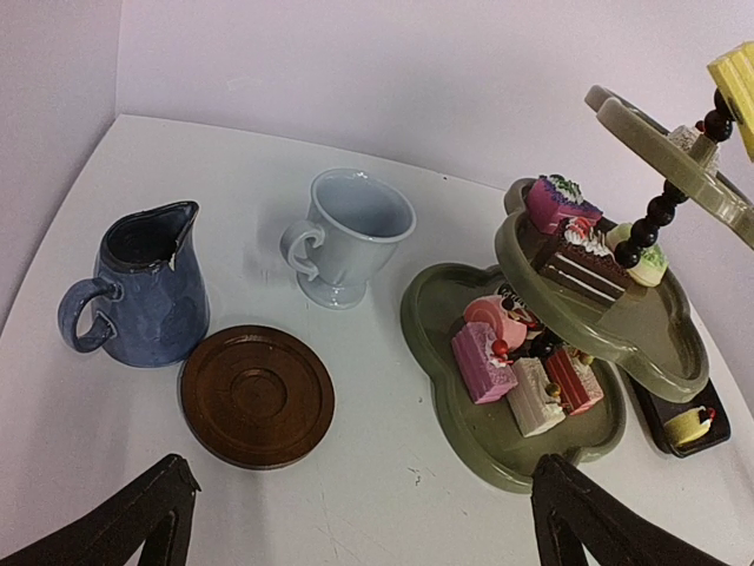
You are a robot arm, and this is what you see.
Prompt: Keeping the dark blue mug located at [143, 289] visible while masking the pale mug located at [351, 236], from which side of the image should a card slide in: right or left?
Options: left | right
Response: right

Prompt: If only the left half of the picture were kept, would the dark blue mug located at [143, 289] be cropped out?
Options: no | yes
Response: no

